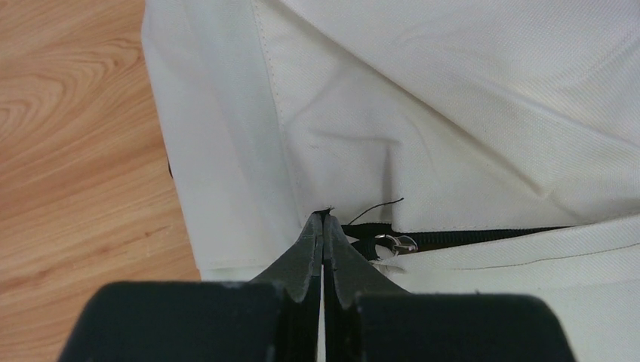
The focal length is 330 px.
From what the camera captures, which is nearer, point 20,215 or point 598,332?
point 598,332

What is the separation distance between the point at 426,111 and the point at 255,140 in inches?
3.21

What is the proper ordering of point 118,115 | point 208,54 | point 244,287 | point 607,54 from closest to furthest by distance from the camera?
point 244,287 → point 607,54 → point 208,54 → point 118,115

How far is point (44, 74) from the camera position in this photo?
239 millimetres

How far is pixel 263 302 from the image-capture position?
0.032 m

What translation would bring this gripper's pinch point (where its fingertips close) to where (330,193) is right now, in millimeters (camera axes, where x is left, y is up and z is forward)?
(-3, 13, 12)

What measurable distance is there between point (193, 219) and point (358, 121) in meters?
0.110

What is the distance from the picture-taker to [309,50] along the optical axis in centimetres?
15.4

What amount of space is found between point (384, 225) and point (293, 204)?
4.6cm

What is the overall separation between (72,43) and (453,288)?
1.008 feet

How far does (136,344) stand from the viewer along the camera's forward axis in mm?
29

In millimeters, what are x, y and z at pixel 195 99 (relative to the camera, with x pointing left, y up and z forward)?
(68, 45, 171)

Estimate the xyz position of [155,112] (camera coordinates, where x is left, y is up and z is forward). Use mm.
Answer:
(125, 52, 237)

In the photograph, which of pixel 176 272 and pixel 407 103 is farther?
pixel 176 272

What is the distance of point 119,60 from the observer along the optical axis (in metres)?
0.235

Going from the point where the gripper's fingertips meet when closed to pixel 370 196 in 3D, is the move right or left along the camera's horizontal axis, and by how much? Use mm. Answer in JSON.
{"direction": "right", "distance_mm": 23}

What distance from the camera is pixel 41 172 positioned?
0.246 metres

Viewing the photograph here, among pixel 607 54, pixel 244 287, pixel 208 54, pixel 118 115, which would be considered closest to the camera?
pixel 244 287

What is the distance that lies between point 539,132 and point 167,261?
249mm

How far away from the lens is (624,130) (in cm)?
13.0

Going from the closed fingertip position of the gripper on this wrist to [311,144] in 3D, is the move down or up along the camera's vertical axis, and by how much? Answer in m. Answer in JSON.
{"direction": "up", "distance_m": 0.037}

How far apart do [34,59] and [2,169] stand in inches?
3.43

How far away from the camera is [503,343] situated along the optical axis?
0.030 m

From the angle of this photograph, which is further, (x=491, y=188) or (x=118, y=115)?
(x=118, y=115)

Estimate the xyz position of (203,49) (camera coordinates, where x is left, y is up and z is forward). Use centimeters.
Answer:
(5.9, 6.4, 15.5)

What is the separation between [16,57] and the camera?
0.239 m

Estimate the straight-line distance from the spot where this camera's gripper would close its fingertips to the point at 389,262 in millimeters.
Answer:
45
